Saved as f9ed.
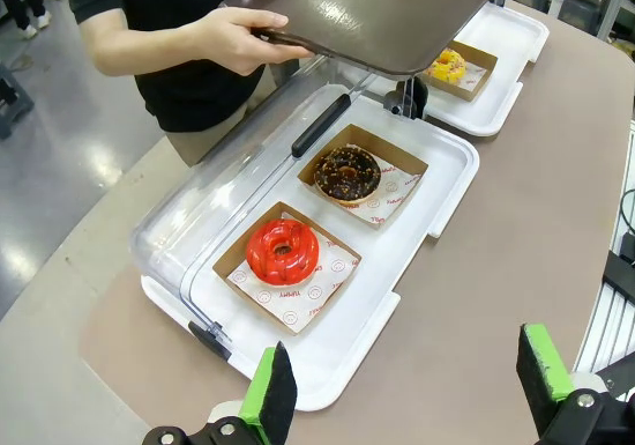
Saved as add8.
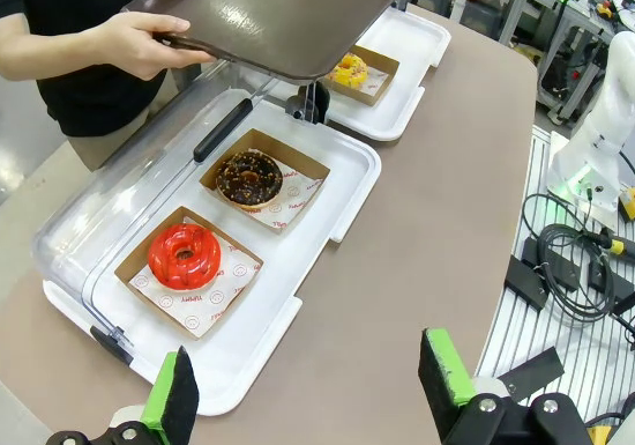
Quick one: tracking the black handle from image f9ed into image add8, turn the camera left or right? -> Left.
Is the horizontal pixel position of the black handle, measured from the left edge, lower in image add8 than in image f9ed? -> Yes.
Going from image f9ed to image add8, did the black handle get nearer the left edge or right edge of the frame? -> Left edge.
